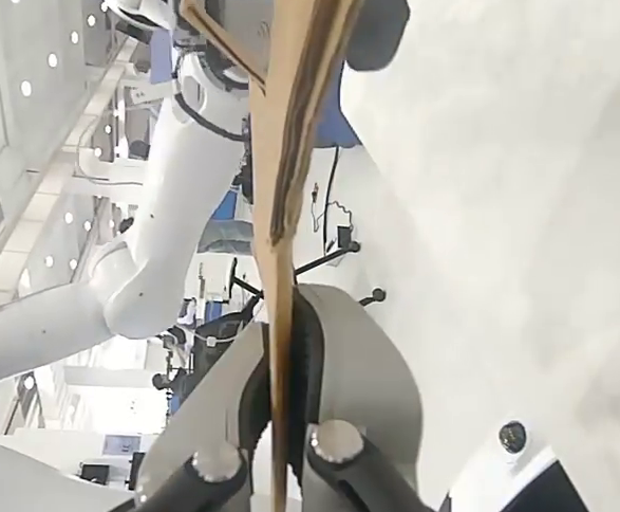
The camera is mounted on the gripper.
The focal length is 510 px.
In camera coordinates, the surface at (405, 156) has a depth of 482 millimeters.
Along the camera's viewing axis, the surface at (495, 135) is 357 millimeters out.
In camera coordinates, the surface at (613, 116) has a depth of 265 millimeters.
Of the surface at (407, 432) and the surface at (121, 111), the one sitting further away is the surface at (121, 111).
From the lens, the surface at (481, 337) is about 339 millimeters away.
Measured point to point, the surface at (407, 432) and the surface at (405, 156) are 415 millimeters apart.
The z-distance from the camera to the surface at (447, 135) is 417 millimeters.
